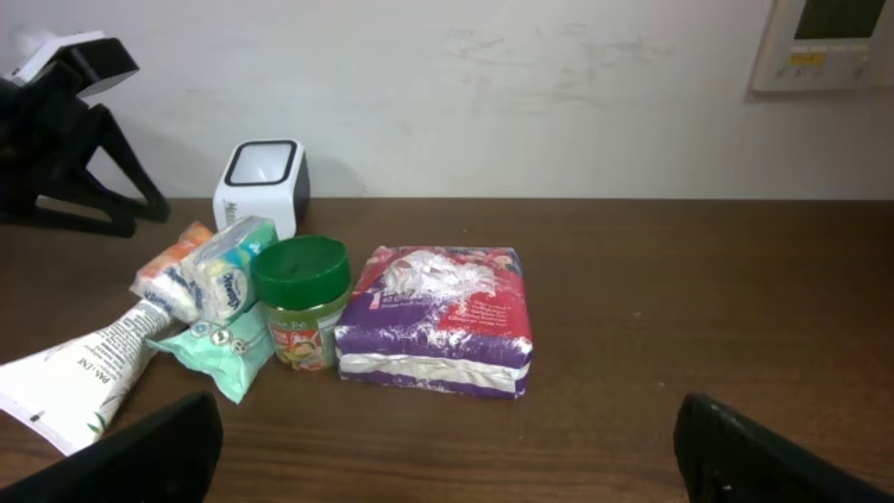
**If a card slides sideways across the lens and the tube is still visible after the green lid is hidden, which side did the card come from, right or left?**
Right.

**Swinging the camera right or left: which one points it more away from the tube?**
Right.

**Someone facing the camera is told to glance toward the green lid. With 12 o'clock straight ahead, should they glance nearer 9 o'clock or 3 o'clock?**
3 o'clock.

